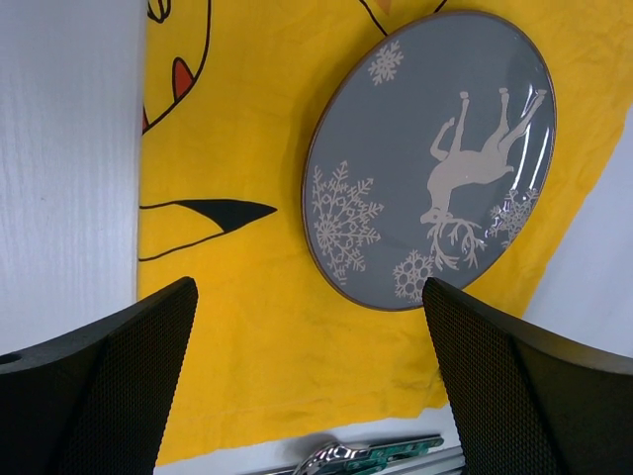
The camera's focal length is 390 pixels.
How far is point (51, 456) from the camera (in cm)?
7.1
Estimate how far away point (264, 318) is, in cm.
28.4
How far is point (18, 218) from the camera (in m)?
0.20
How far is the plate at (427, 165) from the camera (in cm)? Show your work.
Actual span ~ 21.0 cm
Opposite edges: (339, 291), (518, 30)
Span in the image = sqrt((518 - 339)**2 + (291 - 30)**2) = 316 px
Distance from the camera = focal length * actual span / span in the image = 390 * 21.0 / 316 = 25.9 cm
